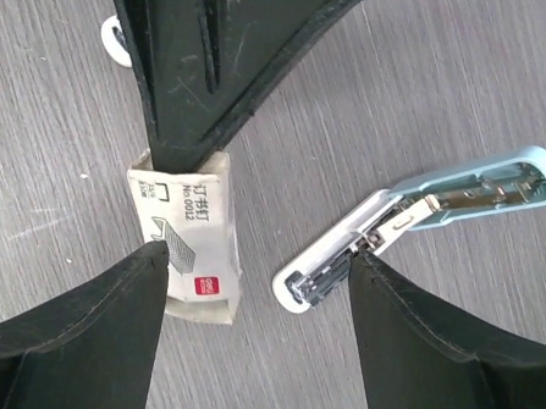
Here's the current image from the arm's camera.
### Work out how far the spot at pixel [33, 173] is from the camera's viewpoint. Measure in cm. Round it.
27 centimeters

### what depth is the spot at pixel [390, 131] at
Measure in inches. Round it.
13 inches

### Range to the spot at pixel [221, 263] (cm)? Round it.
17 centimeters

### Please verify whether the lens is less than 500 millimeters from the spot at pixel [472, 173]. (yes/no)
Yes

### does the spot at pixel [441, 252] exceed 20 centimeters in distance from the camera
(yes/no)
Yes

